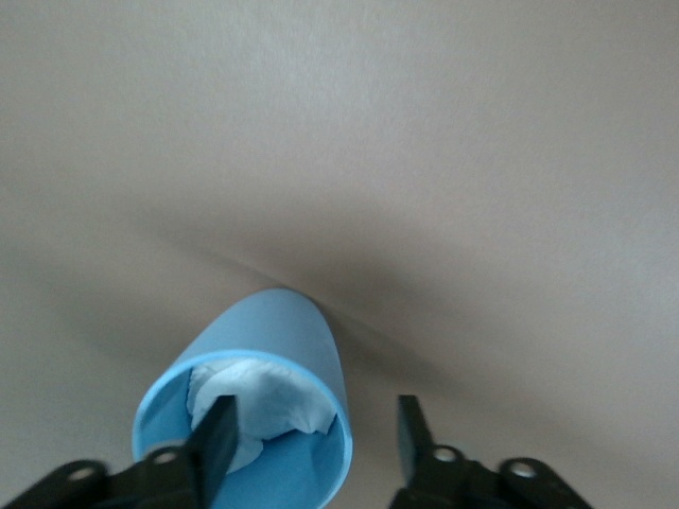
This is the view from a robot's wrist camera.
- Cam-frame TCP up/down to face the blue cup at pixel (274,326): up
- hand lateral shift for the blue cup at pixel (274,326) (cm; use signs: + is right): -1.9
- TCP to the blue cup at pixel (274,326) along tool axis (cm): 1.2
